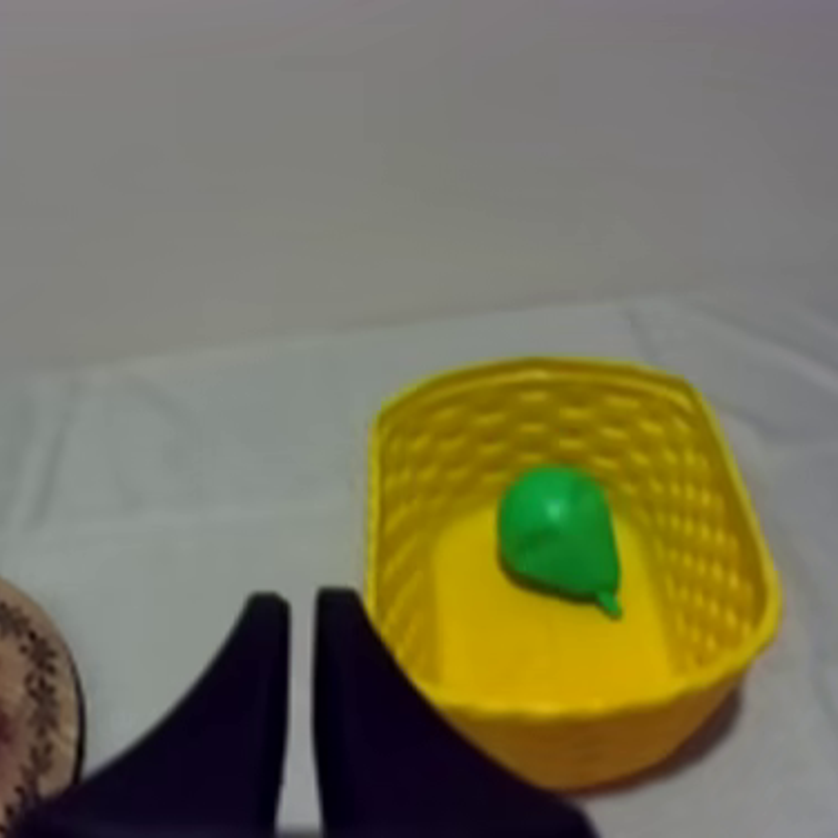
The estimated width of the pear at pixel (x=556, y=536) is 6.3cm.
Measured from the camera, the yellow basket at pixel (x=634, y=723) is 30.6cm away.
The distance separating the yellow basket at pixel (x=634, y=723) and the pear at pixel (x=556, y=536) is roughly 14.2cm.
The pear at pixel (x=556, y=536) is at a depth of 43.6cm.
